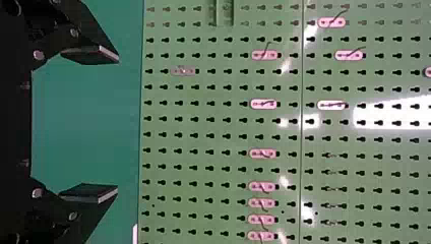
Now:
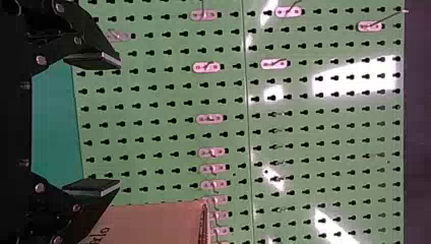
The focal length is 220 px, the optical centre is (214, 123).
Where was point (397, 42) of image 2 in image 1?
out of view
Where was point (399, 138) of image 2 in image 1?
out of view
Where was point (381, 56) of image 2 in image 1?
out of view
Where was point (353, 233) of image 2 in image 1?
out of view
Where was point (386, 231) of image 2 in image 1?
out of view
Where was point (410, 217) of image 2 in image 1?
out of view
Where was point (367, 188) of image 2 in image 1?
out of view
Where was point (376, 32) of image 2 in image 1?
out of view
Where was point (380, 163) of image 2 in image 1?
out of view
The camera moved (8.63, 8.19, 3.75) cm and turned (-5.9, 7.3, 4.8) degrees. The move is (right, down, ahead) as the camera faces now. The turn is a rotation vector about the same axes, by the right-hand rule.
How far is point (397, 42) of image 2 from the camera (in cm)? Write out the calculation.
Match in image 1: out of view, so can't triangulate
Depth by eye: about 76.6 cm
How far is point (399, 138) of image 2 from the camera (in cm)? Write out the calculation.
Match in image 1: out of view, so can't triangulate
Depth by eye: about 81.3 cm
